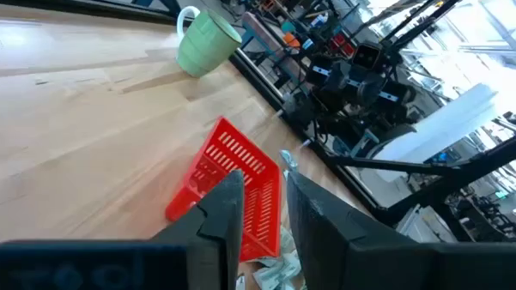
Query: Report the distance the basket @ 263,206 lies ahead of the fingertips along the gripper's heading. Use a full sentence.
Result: Along the gripper's pointing direction, the basket @ 263,206 lies ahead of the fingertips by 0.190 metres.
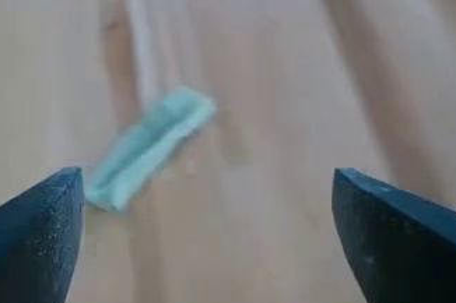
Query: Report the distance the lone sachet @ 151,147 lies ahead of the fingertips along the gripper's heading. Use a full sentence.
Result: Along the gripper's pointing direction, the lone sachet @ 151,147 lies ahead of the fingertips by 0.078 metres.
